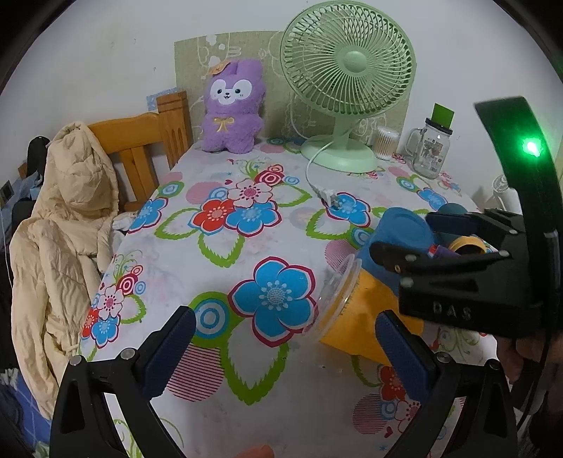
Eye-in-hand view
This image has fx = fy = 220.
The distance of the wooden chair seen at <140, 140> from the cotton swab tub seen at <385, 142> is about 24 in.
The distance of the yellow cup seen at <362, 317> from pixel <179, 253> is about 8 in.
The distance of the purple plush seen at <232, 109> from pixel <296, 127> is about 7 in.
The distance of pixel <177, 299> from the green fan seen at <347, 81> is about 14 in.
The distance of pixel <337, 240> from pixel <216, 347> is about 7 in.
